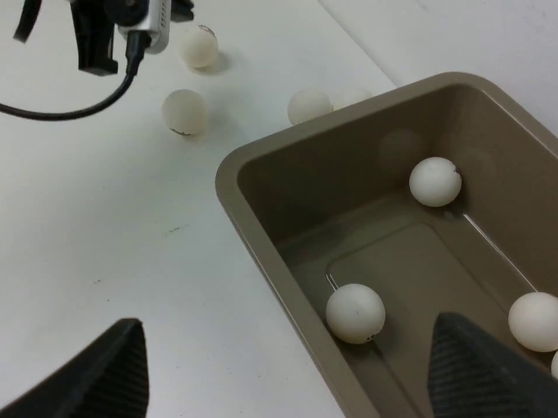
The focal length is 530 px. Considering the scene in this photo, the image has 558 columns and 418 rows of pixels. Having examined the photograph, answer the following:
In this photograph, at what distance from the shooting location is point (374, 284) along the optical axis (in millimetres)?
412

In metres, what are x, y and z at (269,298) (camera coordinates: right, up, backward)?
(-0.007, -0.069, -0.405)

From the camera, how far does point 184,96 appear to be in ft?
1.631

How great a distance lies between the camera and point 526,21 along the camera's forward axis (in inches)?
15.12

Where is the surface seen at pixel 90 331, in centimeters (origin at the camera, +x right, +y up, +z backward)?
(-13.7, -9.0, -38.2)

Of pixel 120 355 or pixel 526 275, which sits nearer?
pixel 120 355

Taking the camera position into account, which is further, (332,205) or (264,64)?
(264,64)

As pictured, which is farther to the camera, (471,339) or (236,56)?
(236,56)

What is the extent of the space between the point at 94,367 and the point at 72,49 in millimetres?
585

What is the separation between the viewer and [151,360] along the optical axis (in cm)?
37.0

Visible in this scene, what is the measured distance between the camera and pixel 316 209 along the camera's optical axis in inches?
17.06

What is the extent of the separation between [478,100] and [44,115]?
0.393 m

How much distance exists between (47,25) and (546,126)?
545mm

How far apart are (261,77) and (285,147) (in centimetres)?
24.5

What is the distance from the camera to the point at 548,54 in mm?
377

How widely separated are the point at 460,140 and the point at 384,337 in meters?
0.175

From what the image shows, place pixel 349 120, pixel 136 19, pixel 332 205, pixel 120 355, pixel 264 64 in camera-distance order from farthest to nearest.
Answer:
pixel 264 64 > pixel 332 205 > pixel 349 120 > pixel 136 19 > pixel 120 355

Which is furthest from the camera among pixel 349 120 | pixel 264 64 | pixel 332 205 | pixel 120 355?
pixel 264 64

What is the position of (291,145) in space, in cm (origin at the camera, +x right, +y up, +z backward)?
(0.9, 4.5, -37.2)

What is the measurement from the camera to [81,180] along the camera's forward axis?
1.578ft

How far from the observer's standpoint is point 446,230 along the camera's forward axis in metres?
0.447

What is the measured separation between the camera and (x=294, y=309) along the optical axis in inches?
11.55

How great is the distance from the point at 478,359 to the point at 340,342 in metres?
0.295
